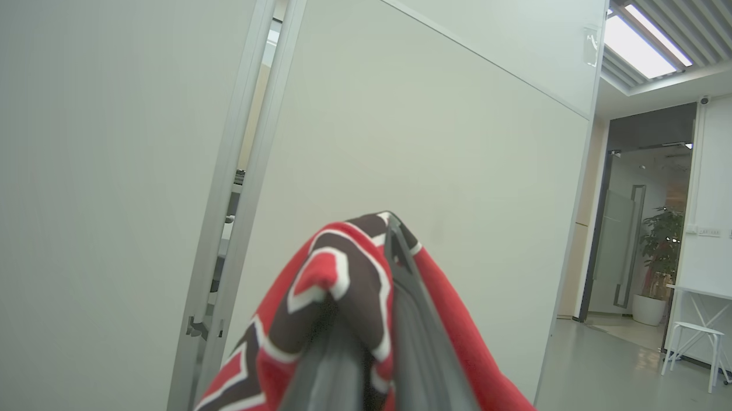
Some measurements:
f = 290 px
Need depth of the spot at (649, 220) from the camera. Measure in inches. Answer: 129.4 in
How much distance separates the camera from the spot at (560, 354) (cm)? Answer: 203.3 cm
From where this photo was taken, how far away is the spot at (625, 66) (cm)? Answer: 280.4 cm
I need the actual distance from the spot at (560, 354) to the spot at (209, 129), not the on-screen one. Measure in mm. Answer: 2583 mm
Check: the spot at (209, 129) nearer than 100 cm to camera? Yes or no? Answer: yes
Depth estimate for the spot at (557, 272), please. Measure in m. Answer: 0.900 m
